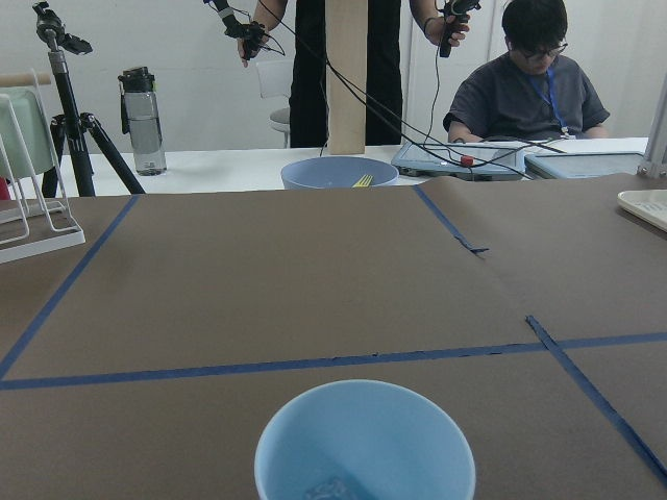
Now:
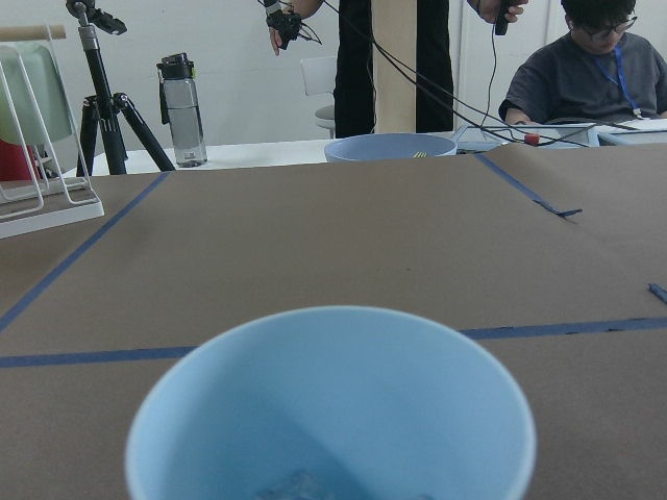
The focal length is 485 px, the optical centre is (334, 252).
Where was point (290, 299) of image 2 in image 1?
[256, 327]
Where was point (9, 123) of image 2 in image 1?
[1, 163]
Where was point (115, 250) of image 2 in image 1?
[102, 279]
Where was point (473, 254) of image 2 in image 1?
[401, 287]
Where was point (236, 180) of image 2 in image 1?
[202, 206]
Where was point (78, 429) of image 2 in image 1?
[101, 437]
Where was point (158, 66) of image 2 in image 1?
[119, 78]
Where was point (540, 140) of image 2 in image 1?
[474, 161]
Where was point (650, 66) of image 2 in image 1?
[578, 87]
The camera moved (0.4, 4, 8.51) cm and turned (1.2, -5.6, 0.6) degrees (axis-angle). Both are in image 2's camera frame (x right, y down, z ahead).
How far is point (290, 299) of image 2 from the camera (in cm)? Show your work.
In image 1: (256, 327)
Lens distortion: small
Corrected for the turn = (256, 327) rotated by (-1.2, 5.6, -0.6) degrees = (305, 337)
Parallax in y = 337 - 299 = 38 px
Pixels from centre = 337 - 252 = 85 px
Depth = (focal length × move down - pixels from centre × move ahead) / parallax = (485 × 4 - 85 × 8.51) / 38 = (1940 - 723.35) / 38 = 1216.65 / 38 = 32.0 cm
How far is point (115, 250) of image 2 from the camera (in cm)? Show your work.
In image 1: (102, 279)
Lens distortion: small
Corrected for the turn = (102, 279) rotated by (-1.2, 5.6, -0.6) degrees = (158, 290)
Parallax in x = 158 - 115 = 43 px
Pixels from centre = 158 - 334 = -176 px
Depth = (focal length × move right - pixels from centre × move ahead) / parallax = (485 × 0.4 - (-176) × 8.51) / 43 = (194 - (-1497.76)) / 43 = 1691.76 / 43 = 39.3 cm
